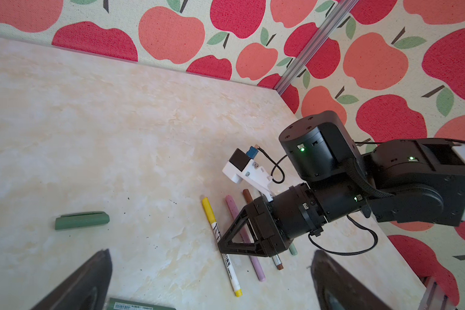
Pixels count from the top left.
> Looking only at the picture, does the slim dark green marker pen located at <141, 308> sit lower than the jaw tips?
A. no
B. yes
B
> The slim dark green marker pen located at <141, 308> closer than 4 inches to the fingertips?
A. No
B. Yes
A
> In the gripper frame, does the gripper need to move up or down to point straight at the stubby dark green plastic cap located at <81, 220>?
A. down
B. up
A
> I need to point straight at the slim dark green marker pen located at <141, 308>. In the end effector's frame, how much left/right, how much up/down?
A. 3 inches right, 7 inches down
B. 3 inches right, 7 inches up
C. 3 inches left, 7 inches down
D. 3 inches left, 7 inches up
C
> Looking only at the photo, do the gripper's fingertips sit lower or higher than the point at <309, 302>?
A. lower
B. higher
B
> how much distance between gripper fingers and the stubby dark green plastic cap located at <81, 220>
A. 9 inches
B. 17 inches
A
